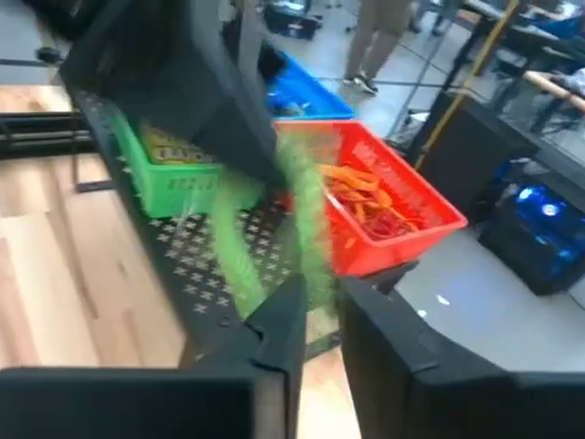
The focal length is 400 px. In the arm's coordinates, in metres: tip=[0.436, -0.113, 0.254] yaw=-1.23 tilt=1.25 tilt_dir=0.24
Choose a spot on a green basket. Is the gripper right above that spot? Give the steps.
Green basket: at (167, 171)
Going straight down, the gripper lands: below the picture
Offset right in the picture: about -0.072 m
Offset up in the picture: about 0.145 m
Picture right, in the arm's axes = (cos(yaw), sin(yaw)) = (cos(-1.23), sin(-1.23)) = (0.334, -0.942)
Picture up, in the arm's axes = (-sin(yaw), cos(yaw)) = (0.942, 0.334)
Move = offset right * picture right + offset up * picture up = -0.072 * (0.334, -0.942) + 0.145 * (0.942, 0.334) = (0.113, 0.116) m
New position = tip + move = (0.436, -0.113) + (0.113, 0.116) = (0.549, 0.003) m
Length of the move = sqrt(0.113^2 + 0.116^2) = 0.162 m
Lined up (within 0.02 m)? 0.162 >= 0.02, so no
